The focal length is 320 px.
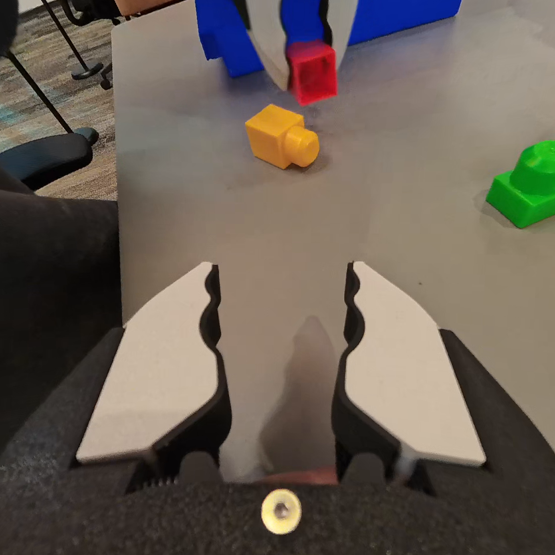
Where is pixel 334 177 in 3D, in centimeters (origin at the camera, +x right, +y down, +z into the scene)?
(4.6, -7.9, 25.8)

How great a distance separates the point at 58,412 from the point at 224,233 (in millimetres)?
190

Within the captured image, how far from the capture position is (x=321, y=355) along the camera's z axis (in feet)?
0.584

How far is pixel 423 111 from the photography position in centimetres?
28.3

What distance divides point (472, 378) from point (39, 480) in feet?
0.297

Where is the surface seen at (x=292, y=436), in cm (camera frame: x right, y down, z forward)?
(0.8, 8.0, 15.7)

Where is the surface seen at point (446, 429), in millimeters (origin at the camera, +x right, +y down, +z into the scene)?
(34, 31, 63)

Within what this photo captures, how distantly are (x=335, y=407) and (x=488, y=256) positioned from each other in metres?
0.168

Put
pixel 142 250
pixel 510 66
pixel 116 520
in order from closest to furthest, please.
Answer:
pixel 116 520 → pixel 142 250 → pixel 510 66

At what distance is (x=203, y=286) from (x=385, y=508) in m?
0.080

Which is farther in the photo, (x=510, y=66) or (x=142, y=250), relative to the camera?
(x=510, y=66)

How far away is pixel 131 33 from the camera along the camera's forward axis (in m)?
0.554

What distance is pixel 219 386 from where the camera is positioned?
0.073 metres

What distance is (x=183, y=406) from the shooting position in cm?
6.9

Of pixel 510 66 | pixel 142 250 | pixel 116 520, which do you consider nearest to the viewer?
pixel 116 520

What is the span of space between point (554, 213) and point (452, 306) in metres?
0.092

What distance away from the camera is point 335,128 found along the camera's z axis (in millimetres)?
295

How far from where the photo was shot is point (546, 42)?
304 mm

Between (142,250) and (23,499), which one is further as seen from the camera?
(142,250)

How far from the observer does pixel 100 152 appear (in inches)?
71.95

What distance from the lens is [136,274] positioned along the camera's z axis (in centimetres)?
24.2

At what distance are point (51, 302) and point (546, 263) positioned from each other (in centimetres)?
30.3
